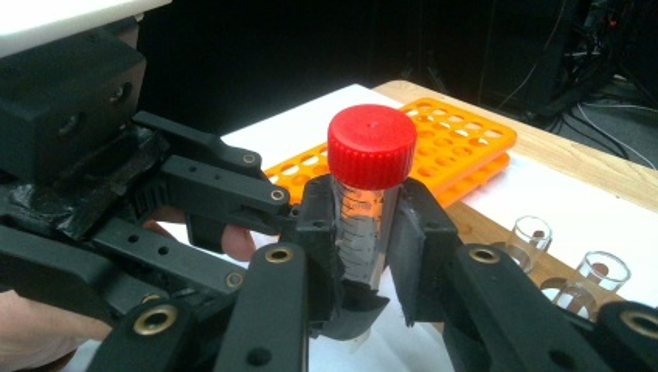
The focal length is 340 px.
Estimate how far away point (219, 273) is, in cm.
10.0
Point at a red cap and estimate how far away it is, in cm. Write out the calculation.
Location: (371, 143)
Edge pixels: (328, 141), (413, 153)
Apparent span = √((413 − 328)² + (153 − 141)²) = 86 px
Physical span ≈ 1.6 cm
Distance from the camera = focal length × physical span ÷ apparent span = 340 × 1.6 ÷ 86 = 6.3 cm
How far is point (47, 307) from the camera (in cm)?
10.9
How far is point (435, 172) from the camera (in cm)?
29.1
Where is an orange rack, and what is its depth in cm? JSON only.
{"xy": [464, 141], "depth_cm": 32.2}
